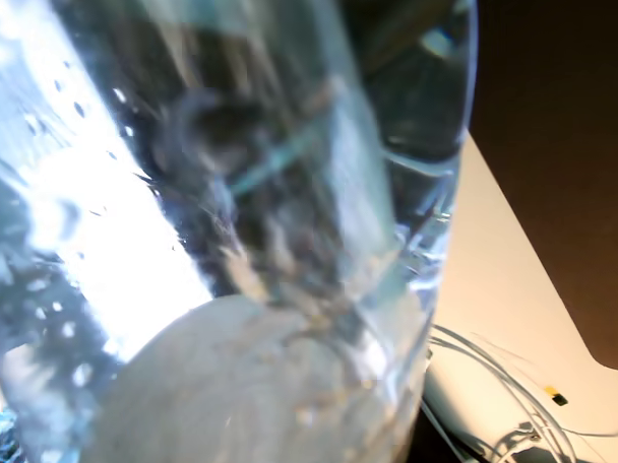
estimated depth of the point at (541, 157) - 18.5 cm
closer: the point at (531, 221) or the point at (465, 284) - the point at (531, 221)
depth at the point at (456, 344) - 30.4 cm
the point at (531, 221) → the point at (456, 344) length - 13.9 cm
